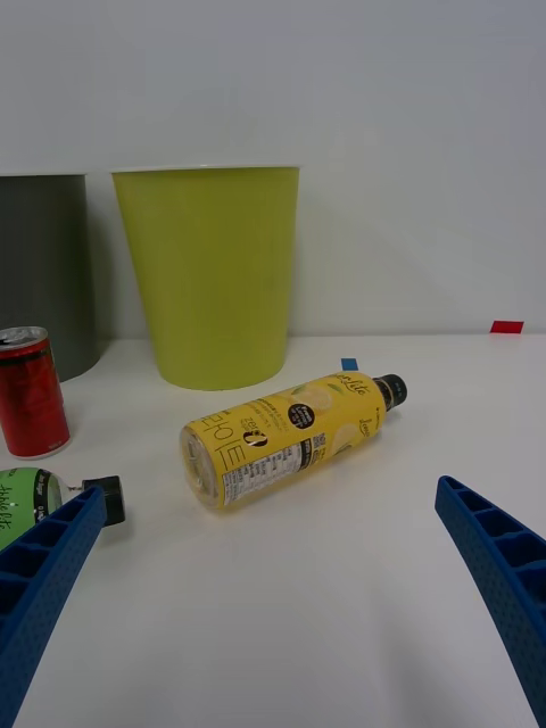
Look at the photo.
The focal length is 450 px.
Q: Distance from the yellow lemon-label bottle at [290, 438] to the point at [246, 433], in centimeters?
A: 3.4
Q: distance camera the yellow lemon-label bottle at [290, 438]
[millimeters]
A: 318
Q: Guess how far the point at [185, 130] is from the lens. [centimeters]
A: 53.5
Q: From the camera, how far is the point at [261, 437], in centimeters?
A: 30.9
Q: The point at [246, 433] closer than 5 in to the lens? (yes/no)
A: no
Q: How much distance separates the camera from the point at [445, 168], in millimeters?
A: 556
